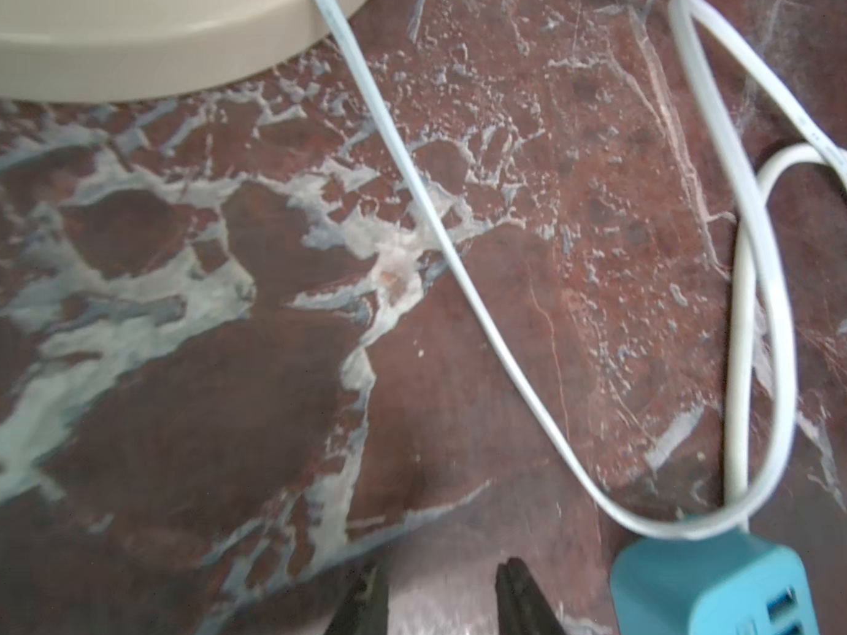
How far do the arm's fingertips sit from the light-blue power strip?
8.3 cm
